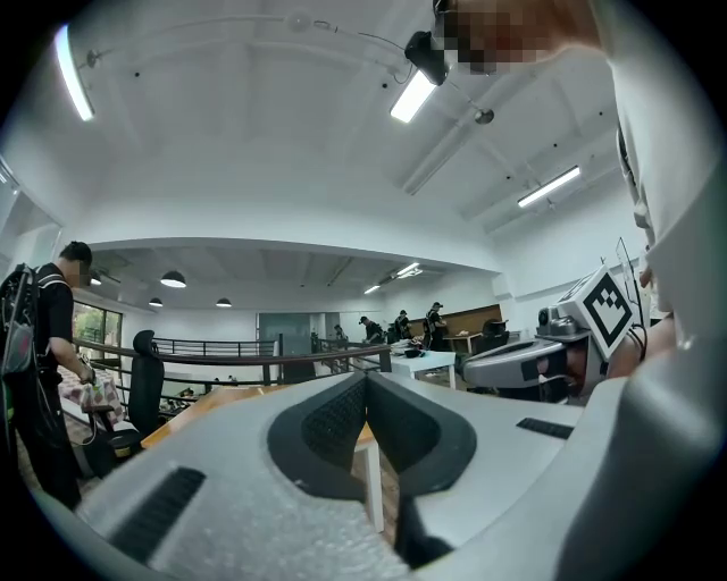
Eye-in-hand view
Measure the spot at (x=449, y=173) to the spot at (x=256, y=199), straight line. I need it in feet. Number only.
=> 10
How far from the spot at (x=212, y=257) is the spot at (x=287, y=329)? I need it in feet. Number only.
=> 13
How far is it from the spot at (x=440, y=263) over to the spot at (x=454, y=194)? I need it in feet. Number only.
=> 5
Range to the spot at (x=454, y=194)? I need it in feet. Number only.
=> 10
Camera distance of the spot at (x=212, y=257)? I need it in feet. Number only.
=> 14
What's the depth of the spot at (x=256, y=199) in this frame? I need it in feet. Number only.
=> 6
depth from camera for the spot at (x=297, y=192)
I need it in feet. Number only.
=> 6
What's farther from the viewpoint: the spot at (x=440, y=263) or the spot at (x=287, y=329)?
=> spot at (x=287, y=329)
